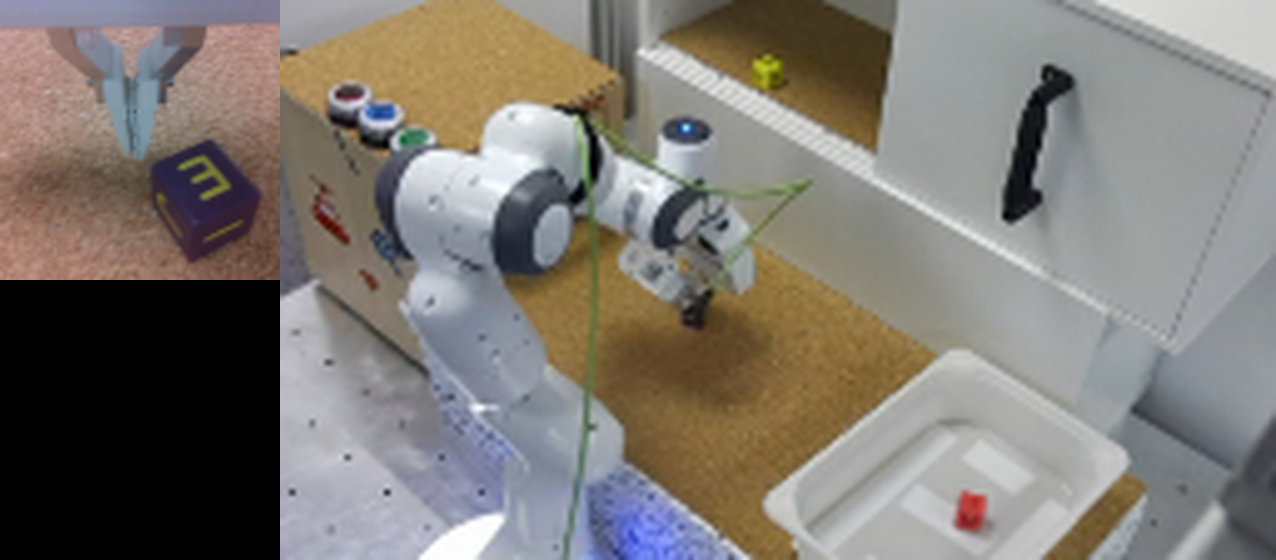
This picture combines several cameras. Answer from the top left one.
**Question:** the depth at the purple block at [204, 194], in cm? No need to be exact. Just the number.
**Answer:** 14

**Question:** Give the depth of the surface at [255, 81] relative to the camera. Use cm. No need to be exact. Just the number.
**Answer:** 24

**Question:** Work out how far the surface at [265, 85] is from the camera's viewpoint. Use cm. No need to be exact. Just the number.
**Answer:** 24

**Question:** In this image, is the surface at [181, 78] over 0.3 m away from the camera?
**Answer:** no

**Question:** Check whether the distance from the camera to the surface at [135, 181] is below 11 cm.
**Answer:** no

